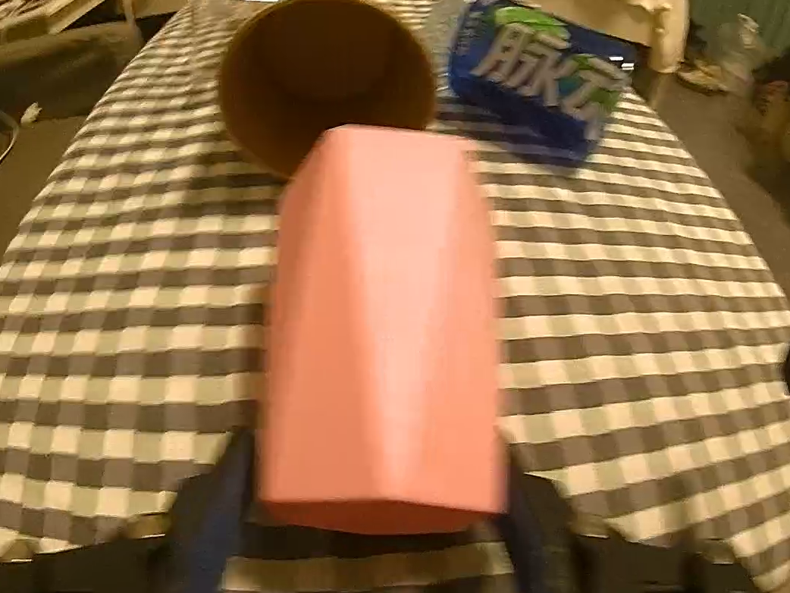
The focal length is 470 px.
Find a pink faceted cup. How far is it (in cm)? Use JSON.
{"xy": [384, 322], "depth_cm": 9.1}
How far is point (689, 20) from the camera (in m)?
2.17
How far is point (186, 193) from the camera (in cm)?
19.3
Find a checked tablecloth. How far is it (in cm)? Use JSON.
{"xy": [650, 292], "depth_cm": 17.0}
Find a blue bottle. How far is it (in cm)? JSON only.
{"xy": [536, 76], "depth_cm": 19.7}
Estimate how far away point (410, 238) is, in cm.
10.1
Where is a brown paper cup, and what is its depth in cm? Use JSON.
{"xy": [327, 76], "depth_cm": 21.2}
